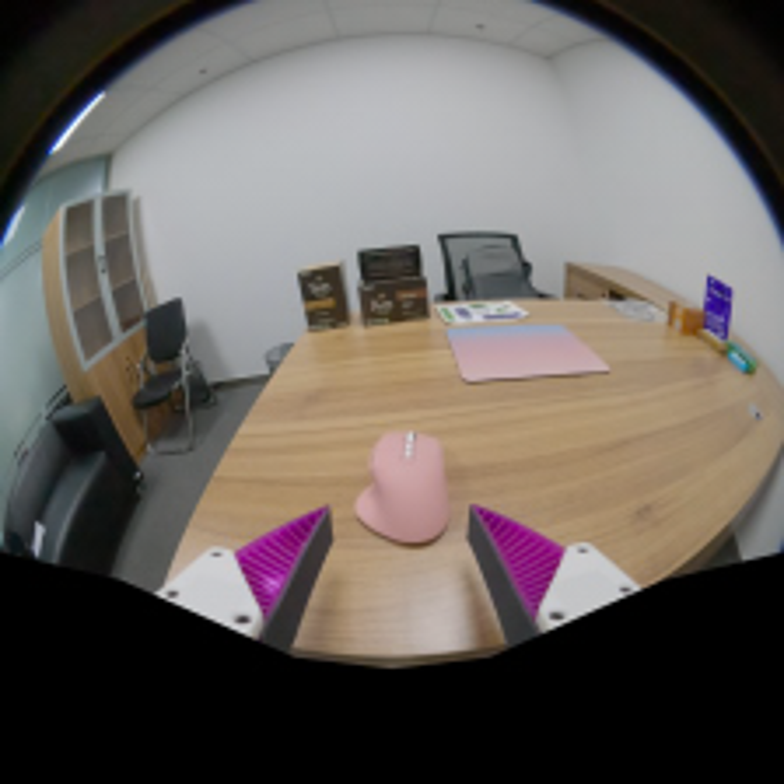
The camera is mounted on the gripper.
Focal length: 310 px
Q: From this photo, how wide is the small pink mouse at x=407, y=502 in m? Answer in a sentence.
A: The true width of the small pink mouse at x=407, y=502 is 0.06 m.
